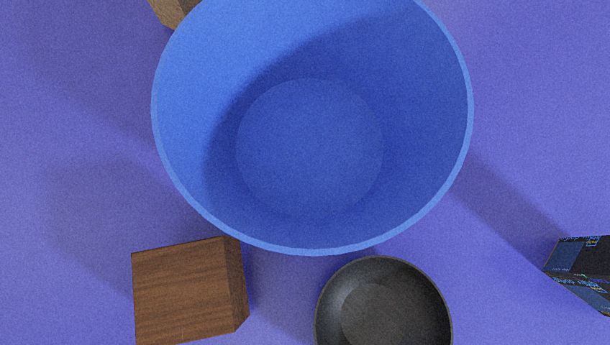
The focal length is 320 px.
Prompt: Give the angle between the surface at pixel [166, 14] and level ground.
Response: approx. 90 deg

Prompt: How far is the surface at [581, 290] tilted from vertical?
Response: approx. 0 deg

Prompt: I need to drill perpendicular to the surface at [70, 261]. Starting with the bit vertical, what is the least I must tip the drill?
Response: approx. 0 deg

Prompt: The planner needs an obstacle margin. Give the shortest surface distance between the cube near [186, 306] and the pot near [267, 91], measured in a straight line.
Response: approx. 0.015m

